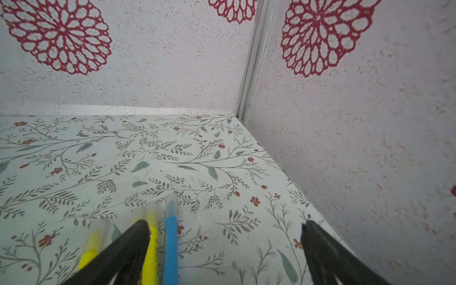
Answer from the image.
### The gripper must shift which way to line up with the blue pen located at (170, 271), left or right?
left

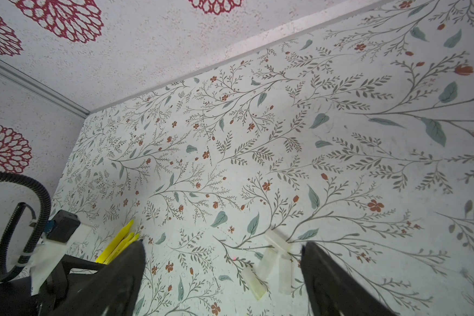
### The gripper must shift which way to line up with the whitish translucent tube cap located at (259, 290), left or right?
right

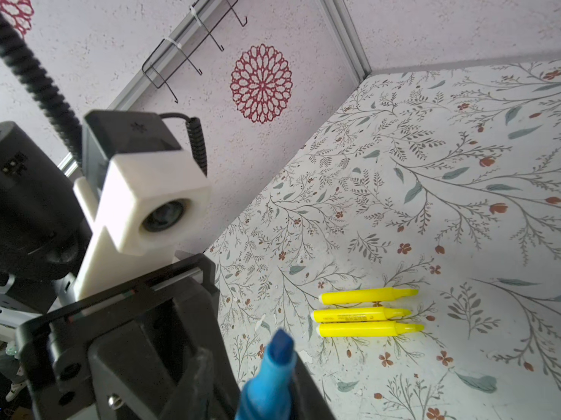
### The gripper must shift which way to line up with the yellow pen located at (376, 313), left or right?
right

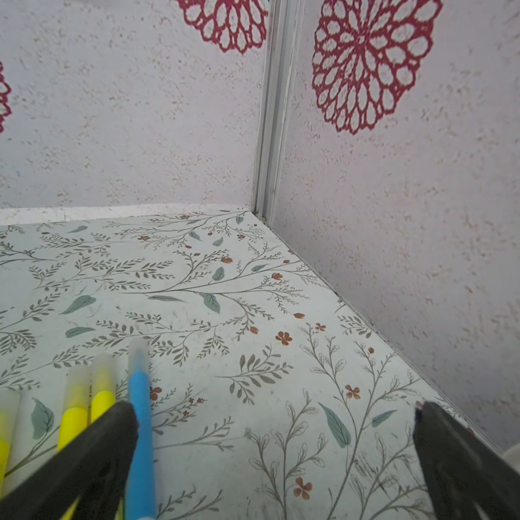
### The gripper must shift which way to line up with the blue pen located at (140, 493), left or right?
left

